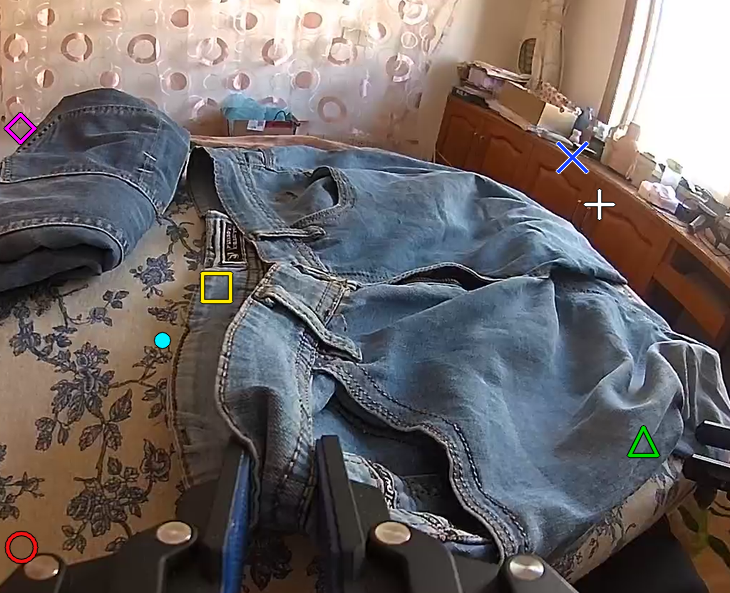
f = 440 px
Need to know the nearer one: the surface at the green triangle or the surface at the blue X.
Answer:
the surface at the green triangle
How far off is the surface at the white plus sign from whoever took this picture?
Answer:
Approximately 57.2 inches.
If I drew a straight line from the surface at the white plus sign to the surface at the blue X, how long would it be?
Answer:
I'd say 9.4 inches.
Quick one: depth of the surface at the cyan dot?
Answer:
The surface at the cyan dot sits about 8.6 inches away.
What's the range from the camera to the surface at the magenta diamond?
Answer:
That's 60.1 inches.
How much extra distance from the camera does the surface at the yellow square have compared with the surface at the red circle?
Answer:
The surface at the yellow square is 5.4 inches farther back.
